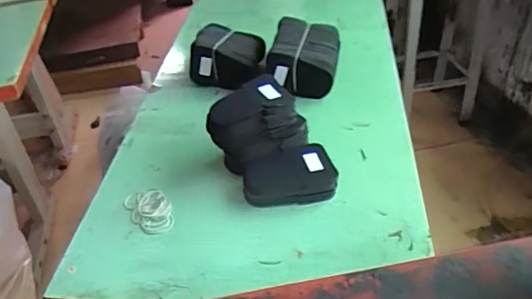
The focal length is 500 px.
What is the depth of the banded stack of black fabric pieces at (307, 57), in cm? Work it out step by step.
Edges: (314, 23), (298, 96)
Physical span ≈ 15.6 cm
Span in pixels = √((314 - 298)² + (96 - 23)²) = 75 px
Distance = focal length · physical span / span in pixels = 500 · 15.6 / 75 = 104.0 cm
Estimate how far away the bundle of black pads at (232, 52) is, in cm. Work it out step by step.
Edges: (190, 54), (265, 54)
Physical span ≈ 15.9 cm
Span in pixels = 265 - 190 = 75 px
Distance = focal length · physical span / span in pixels = 500 · 15.9 / 75 = 106.0 cm
